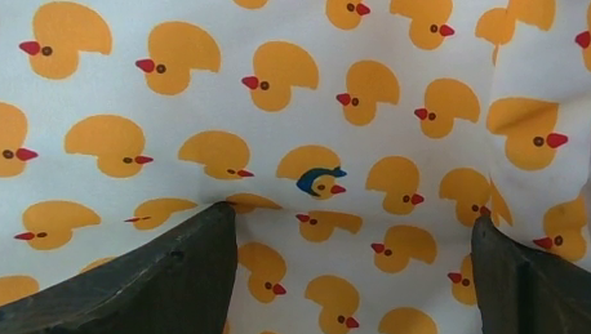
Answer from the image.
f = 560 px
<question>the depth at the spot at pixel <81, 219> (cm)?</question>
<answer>roughly 13.9 cm</answer>
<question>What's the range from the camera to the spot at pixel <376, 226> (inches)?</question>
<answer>roughly 5.6 in</answer>
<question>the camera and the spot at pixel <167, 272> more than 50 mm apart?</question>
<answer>yes</answer>
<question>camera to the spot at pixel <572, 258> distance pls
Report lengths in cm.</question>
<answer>roughly 11.2 cm</answer>
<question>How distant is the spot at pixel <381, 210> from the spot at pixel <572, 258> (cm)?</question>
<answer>roughly 4.7 cm</answer>
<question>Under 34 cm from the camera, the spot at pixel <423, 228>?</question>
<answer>yes</answer>
